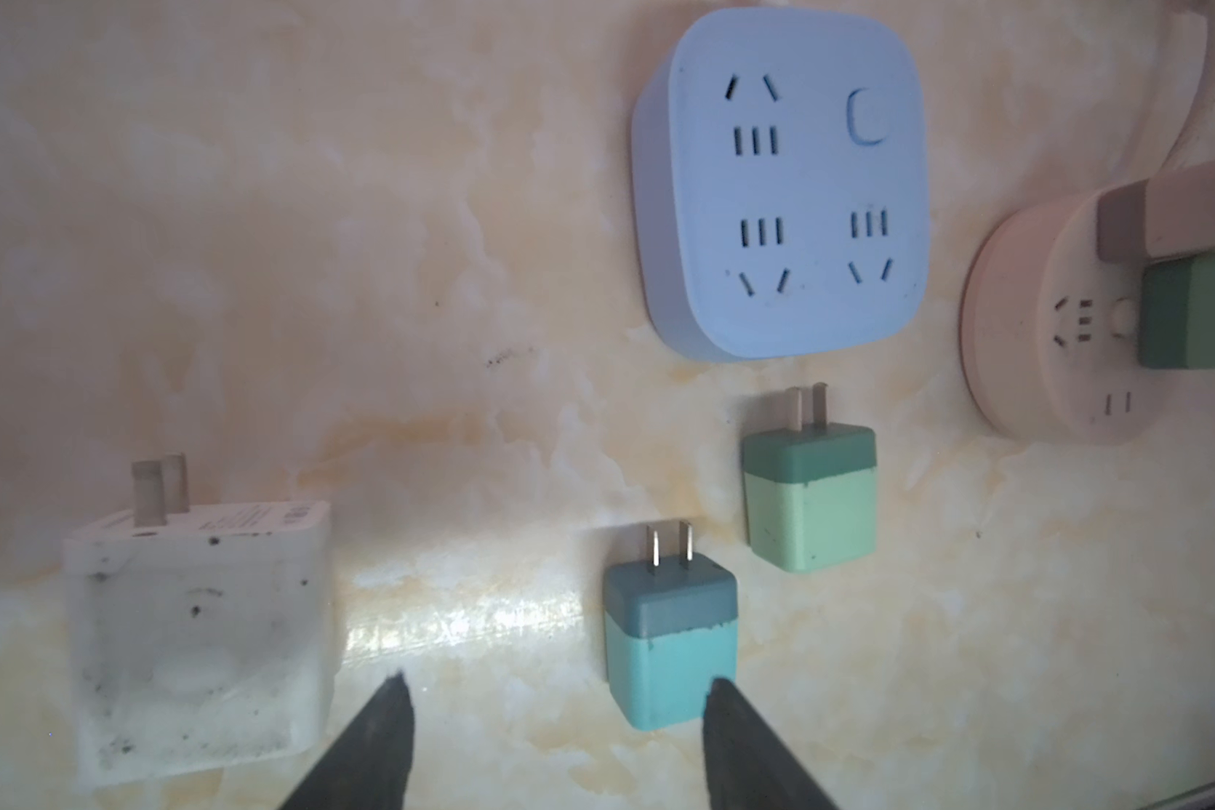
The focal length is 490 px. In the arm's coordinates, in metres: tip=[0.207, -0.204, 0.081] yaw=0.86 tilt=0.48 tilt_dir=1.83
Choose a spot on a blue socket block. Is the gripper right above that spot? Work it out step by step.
Blue socket block: pixel (781, 181)
Where the gripper would land: (484, 572)
Gap right in the picture ≈ 0.087 m
Gap up in the picture ≈ 0.118 m
Picture right, in the arm's axes = (cos(yaw), sin(yaw)) = (cos(0.86), sin(0.86)) = (0.652, 0.758)
Picture up, in the arm's axes = (-sin(yaw), cos(yaw)) = (-0.758, 0.652)
Move = gap right * picture right + gap up * picture up = 0.087 * (0.652, 0.758) + 0.118 * (-0.758, 0.652) = (-0.033, 0.143) m
Target = tip + move = (0.207, -0.204) + (-0.033, 0.143) = (0.174, -0.061) m
Distance to move = sqrt((-0.033)^2 + 0.143^2) = 0.147 m
Lined up (within 0.02 m)? 0.147 >= 0.02, so no
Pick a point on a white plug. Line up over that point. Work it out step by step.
White plug: pixel (200, 635)
Where the gripper would land: (484, 572)
Gap right in the picture ≈ -0.073 m
Gap up in the picture ≈ 0.003 m
Picture right, in the arm's axes = (cos(yaw), sin(yaw)) = (cos(0.86), sin(0.86)) = (0.652, 0.758)
Picture up, in the arm's axes = (-sin(yaw), cos(yaw)) = (-0.758, 0.652)
Move = gap right * picture right + gap up * picture up = -0.073 * (0.652, 0.758) + 0.003 * (-0.758, 0.652) = (-0.050, -0.053) m
Target = tip + move = (0.207, -0.204) + (-0.050, -0.053) = (0.157, -0.257) m
Distance to move = sqrt((-0.050)^2 + (-0.053)^2) = 0.073 m
Lined up already (within 0.02 m)? 0.073 >= 0.02, so no
